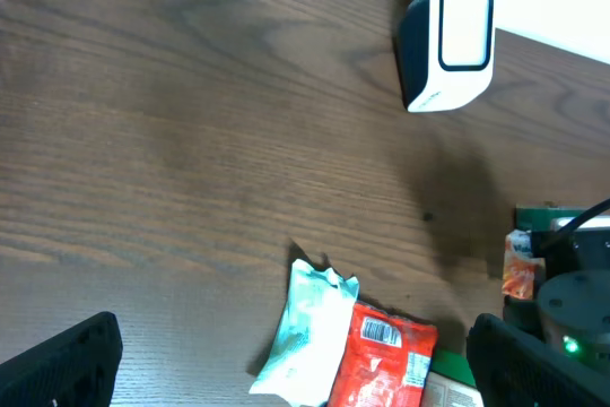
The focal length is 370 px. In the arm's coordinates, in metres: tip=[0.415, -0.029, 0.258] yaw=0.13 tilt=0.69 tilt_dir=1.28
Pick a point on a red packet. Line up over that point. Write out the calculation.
Red packet: at (390, 344)
Going straight down, the gripper lands at: (196, 282)
Offset right in the picture ≈ 0.187 m
Offset up in the picture ≈ -0.059 m
Picture right, in the arm's axes = (cos(yaw), sin(yaw)) = (cos(0.13), sin(0.13)) = (0.992, 0.130)
Picture up, in the arm's axes = (-sin(yaw), cos(yaw)) = (-0.130, 0.992)
Move = offset right · picture right + offset up · picture up = 0.187 · (0.992, 0.130) + (-0.059) · (-0.130, 0.992) = (0.193, -0.034) m
Target = tip + move = (0.415, -0.029) + (0.193, -0.034) = (0.608, -0.063) m
Length of the move = √(0.193² + (-0.034)²) = 0.196 m
Already lined up (within 0.02 m)? 0.196 ≥ 0.02, so no
